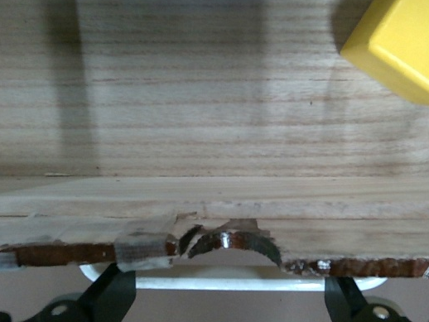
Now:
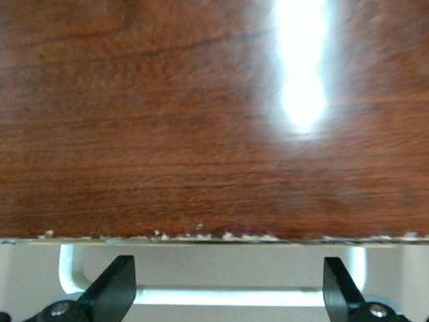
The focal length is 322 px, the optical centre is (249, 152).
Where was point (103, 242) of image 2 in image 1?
moved
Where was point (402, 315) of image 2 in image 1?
on the gripper
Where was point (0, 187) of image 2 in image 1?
out of view
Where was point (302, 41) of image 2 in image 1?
out of view
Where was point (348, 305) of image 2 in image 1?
on the gripper
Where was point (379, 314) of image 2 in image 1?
on the gripper
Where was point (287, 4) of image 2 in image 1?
out of view
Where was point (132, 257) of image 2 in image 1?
on the gripper
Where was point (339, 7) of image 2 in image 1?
out of view
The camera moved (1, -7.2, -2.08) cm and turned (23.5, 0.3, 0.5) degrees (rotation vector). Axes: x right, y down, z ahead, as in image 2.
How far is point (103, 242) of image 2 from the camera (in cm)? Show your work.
Same point in image 1: it moved, so can't triangulate
Estimated depth: about 12.8 cm
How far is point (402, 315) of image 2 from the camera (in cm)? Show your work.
Same point in image 1: it moves with the camera, so can't triangulate
Estimated depth: about 10.5 cm
